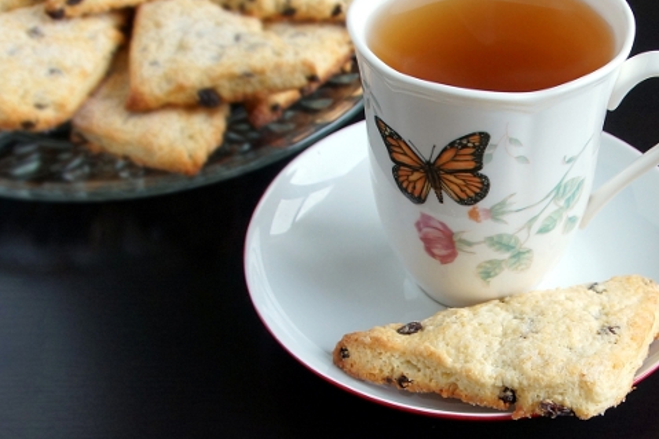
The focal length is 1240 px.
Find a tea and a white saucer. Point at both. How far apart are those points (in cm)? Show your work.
Tea: pixel (493, 35), depth ≈ 39.5 cm
White saucer: pixel (369, 284), depth ≈ 42.3 cm
Difference in the image plane ≈ 9.0 cm
Depth difference = 42.3 - 39.5 = 2.8 cm
Distance = √(difference in the image plane² + depth difference²) = √(9.0² + 2.8²) = 9.4 cm
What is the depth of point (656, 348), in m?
0.373
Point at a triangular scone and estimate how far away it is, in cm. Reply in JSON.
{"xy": [520, 350], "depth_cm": 36.2}
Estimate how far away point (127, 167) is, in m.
0.502
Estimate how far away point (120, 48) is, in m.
0.557
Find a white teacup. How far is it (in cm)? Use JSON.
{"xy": [500, 138], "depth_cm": 35.9}
